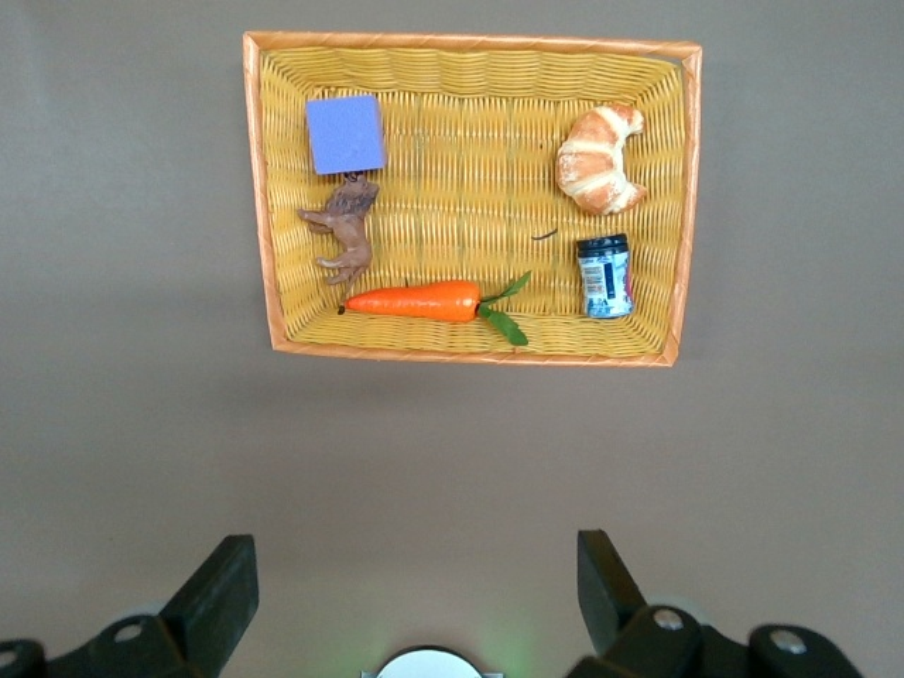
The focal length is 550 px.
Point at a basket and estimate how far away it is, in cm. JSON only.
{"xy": [478, 109], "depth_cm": 52.6}
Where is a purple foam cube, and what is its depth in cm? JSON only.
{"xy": [343, 126], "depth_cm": 47.6}
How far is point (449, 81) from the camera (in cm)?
50.2
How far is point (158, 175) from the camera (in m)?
0.550
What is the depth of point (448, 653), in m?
0.670
